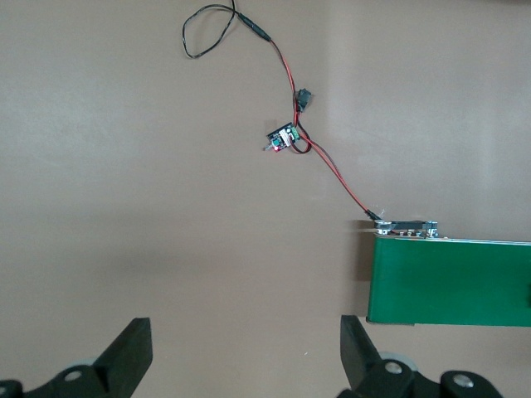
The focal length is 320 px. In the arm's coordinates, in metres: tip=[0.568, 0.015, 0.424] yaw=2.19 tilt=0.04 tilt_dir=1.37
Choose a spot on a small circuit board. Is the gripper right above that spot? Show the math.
Small circuit board: pixel (280, 138)
Going straight down, the gripper lands at: (256, 208)
Gap right in the picture ≈ 0.046 m
Gap up in the picture ≈ 0.126 m
Picture right, in the arm's axes = (cos(yaw), sin(yaw)) = (cos(2.19), sin(2.19)) = (-0.580, 0.814)
Picture up, in the arm's axes = (-sin(yaw), cos(yaw)) = (-0.814, -0.580)
Move = gap right × picture right + gap up × picture up = 0.046 × (-0.580, 0.814) + 0.126 × (-0.814, -0.580) = (-0.129, -0.036) m
Target = tip + move = (0.568, 0.015) + (-0.129, -0.036) = (0.439, -0.021) m
Length of the move = √((-0.129)² + (-0.036)²) = 0.134 m
Lined up (within 0.02 m)? 0.134 ≥ 0.02, so no
